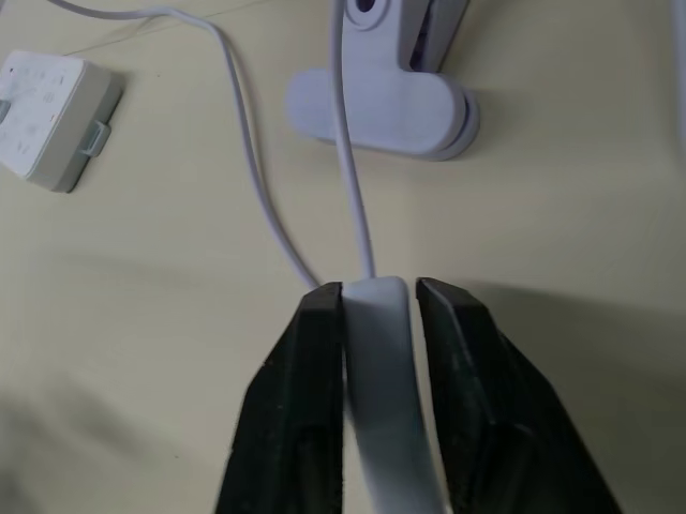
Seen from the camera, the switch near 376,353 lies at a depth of 0.082 m.
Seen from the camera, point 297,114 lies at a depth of 0.160 m.
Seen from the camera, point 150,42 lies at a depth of 0.291 m.
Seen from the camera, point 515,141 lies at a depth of 0.127 m.
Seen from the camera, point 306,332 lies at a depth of 0.072 m.
